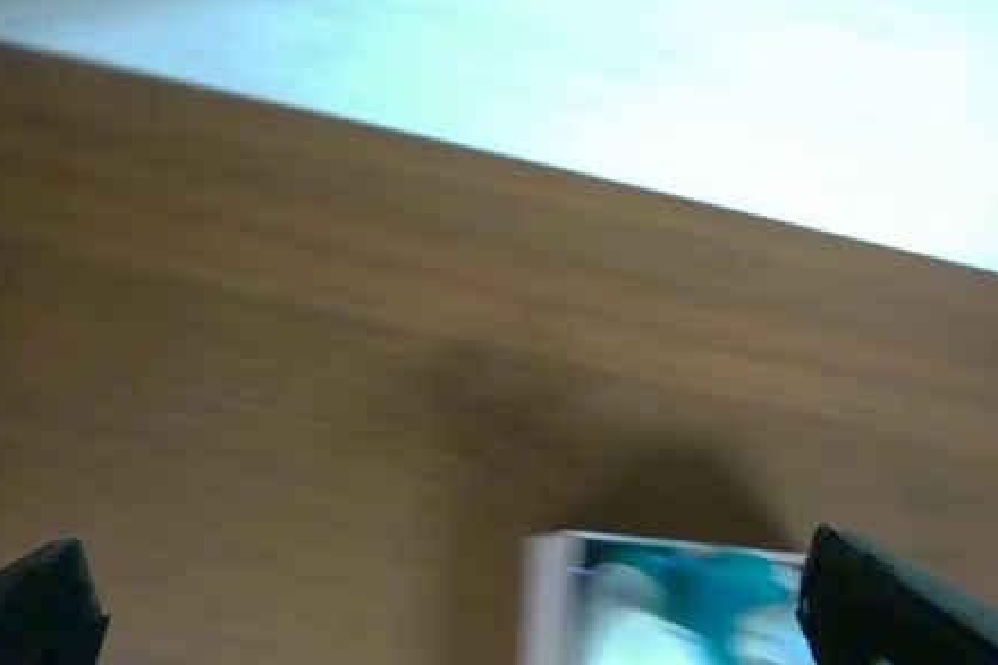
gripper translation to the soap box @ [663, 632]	right: 0.095 metres, down: 0.211 metres and forward: 0.172 metres
